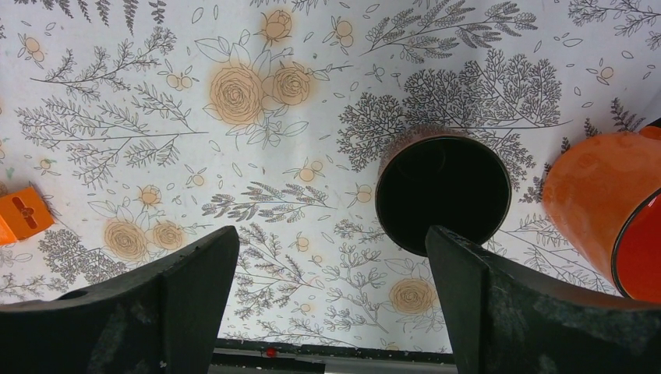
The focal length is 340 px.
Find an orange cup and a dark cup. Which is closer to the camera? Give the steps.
Orange cup: at (596, 198), depth ≈ 18.9 cm
Dark cup: at (443, 195), depth ≈ 23.3 cm
Compare the depths: 18.9 < 23.3
Closer to the camera: orange cup
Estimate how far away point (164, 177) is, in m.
0.274
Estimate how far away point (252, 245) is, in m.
0.291
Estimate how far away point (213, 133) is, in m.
0.257
